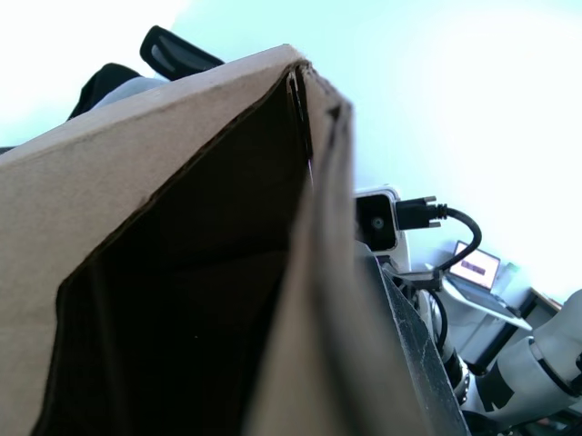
Q1. How much farther than the surface at (312, 368) is the surface at (555, 329) from the camera? In millimeters, please. Number only.
A1. 253

Q2. How much distance separates the camera from the surface at (61, 154)? In millimeters, please. Number only.
A2. 74

Q3. distance camera the surface at (88, 242)
In millimeters, please. Number only.
A3. 74

Q4. Which one is closer up, the surface at (323, 256) or the surface at (337, 421)?
A4. surface at (337, 421)

Q5. What distance separates the surface at (555, 329) from the surface at (61, 154)? In millimeters, please. Number only.
A5. 397

Q6. How far does the surface at (307, 340) lie from the point of view of this shot? In millimeters, please. Number only.
A6. 73

Q7. Straight-line distance, the surface at (312, 368) to the surface at (307, 340)? In millimeters, please. Number only.
A7. 6

